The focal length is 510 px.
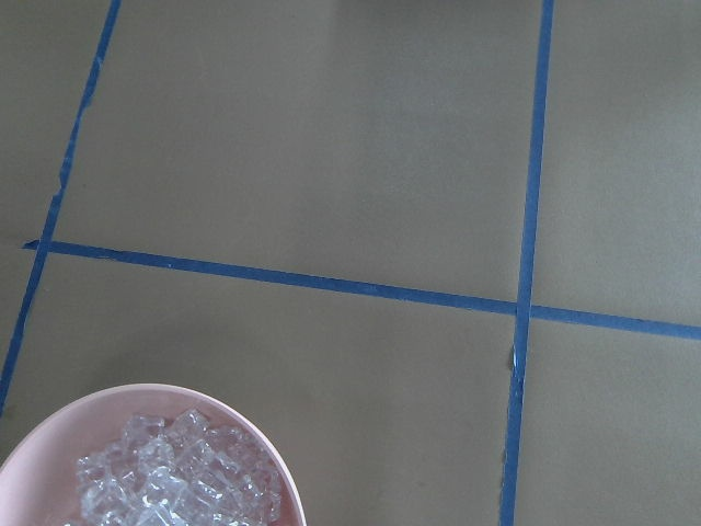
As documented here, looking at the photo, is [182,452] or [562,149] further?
[562,149]

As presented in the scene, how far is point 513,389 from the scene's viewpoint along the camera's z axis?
1.257 feet

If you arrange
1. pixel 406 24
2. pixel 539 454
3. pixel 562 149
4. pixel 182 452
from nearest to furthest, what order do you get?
pixel 182 452 → pixel 539 454 → pixel 562 149 → pixel 406 24

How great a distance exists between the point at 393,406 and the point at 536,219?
0.19 meters

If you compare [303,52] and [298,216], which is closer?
[298,216]

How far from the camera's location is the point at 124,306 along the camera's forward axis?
41.6 cm

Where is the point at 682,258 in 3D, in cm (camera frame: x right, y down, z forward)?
(26.0, -0.3, 39.7)

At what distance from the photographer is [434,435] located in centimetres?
37.9

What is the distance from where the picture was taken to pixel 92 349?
0.41m

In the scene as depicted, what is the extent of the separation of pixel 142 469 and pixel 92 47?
379 mm

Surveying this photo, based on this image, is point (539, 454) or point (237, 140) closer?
point (539, 454)

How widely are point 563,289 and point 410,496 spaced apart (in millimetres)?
196

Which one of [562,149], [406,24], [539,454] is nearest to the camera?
[539,454]

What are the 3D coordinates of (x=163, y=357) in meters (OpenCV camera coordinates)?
(-0.150, 0.077, 0.405)

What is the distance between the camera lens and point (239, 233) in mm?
424

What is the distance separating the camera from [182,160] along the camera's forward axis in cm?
44.2

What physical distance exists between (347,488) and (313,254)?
180 millimetres

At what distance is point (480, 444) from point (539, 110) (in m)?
0.28

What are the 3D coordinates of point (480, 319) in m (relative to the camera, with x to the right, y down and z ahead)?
(0.100, 0.045, 0.396)

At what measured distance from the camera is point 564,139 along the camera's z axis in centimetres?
42.4

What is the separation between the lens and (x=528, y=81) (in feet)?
1.44

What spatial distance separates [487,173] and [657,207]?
0.14 metres

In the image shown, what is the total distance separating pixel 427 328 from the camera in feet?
1.30
